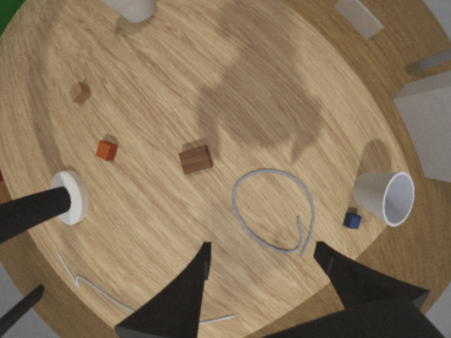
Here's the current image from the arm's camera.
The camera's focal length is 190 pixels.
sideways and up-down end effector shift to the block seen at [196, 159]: Left 63 millimetres, then up 58 millimetres.
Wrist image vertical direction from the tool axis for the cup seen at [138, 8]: Up.
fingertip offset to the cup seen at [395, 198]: Right 209 millimetres, then up 18 millimetres, then forward 72 millimetres.
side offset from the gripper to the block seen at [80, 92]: Left 247 millimetres.
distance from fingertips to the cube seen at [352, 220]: 181 millimetres.
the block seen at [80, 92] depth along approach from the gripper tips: 102 millimetres.
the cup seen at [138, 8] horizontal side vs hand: Left.
